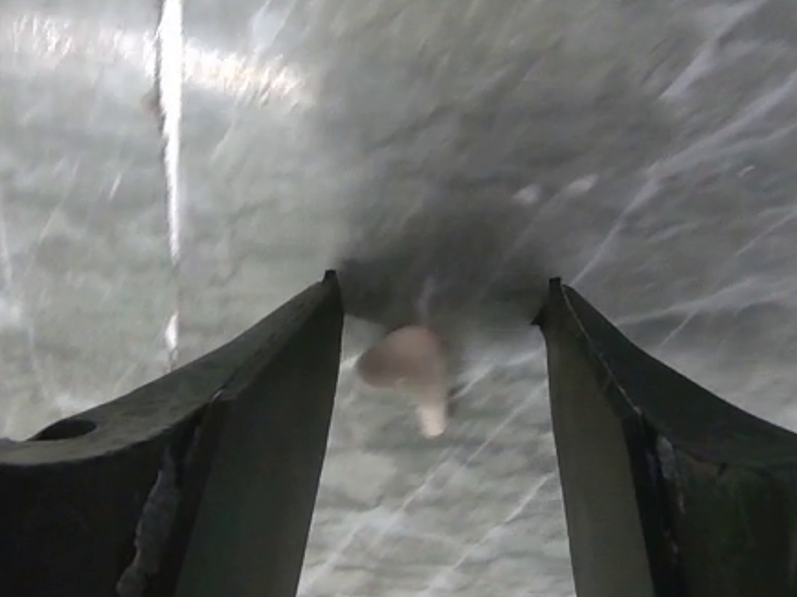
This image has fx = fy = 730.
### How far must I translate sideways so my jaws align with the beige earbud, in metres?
0.007 metres left.

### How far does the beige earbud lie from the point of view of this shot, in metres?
Approximately 0.156 metres.

